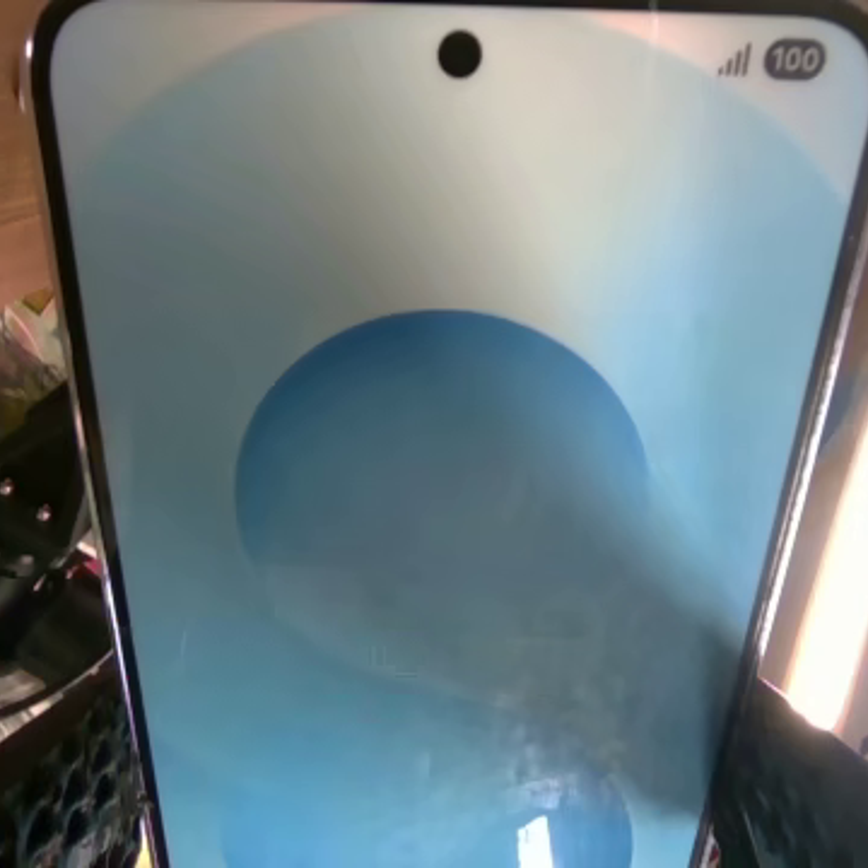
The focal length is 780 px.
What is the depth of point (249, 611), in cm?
8.3
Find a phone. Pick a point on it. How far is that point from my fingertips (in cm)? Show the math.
Where the fingertips would meet: at (423, 712), depth ≈ 9.5 cm
Phone: at (459, 232), depth ≈ 6.8 cm
Ahead = object depth - fingertip depth = 6.8 - 9.5 = -2.7 cm
Right of the fingertips ≈ 0.3 cm
Down from the fingertips ≈ -5.2 cm
Total distance = √(ahead² + right² + down²) = √((-2.7)² + 0.3² + (-5.2)²) = 5.9 cm
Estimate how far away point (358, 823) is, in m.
0.094
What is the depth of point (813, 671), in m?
1.897
